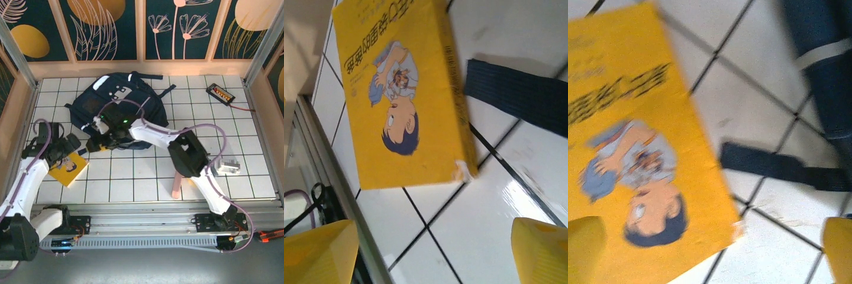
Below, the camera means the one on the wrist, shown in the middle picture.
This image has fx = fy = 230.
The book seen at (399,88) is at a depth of 0.20 m.
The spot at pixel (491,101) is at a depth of 0.15 m.
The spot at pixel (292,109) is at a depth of 0.49 m.
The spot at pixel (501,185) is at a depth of 0.15 m.
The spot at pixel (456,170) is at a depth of 0.17 m.
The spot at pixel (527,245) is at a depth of 0.08 m.
